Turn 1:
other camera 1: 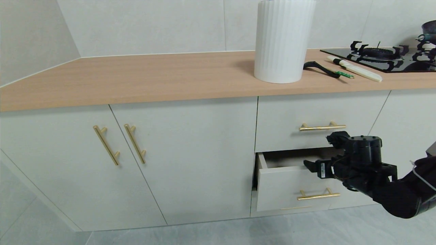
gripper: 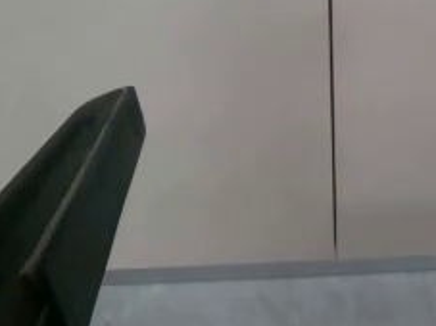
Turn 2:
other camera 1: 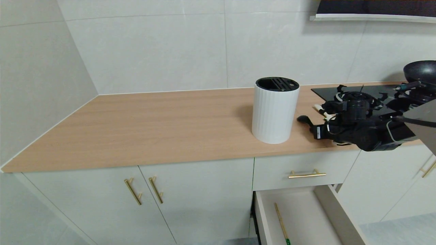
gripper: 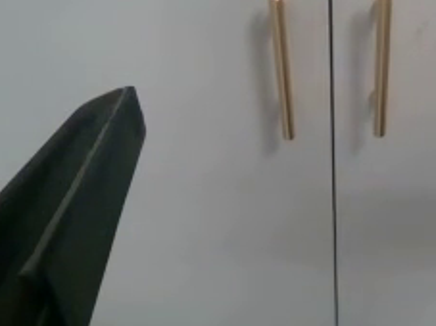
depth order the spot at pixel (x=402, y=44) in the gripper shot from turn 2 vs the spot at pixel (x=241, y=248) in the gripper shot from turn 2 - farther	The spot at pixel (x=241, y=248) in the gripper shot from turn 2.
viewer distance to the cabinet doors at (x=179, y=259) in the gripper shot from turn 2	72.3 centimetres.
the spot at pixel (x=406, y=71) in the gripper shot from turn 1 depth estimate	51.6 centimetres.
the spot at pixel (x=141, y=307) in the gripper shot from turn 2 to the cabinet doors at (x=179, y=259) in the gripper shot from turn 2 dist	11.5 centimetres.
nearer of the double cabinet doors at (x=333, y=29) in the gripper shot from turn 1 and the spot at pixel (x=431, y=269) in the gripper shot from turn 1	The double cabinet doors at (x=333, y=29) in the gripper shot from turn 1.
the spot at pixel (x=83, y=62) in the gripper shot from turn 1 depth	53.0 centimetres.
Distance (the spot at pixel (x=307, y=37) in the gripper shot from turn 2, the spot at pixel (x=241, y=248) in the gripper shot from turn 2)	29.3 centimetres.
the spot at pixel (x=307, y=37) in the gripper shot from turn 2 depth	48.5 centimetres.
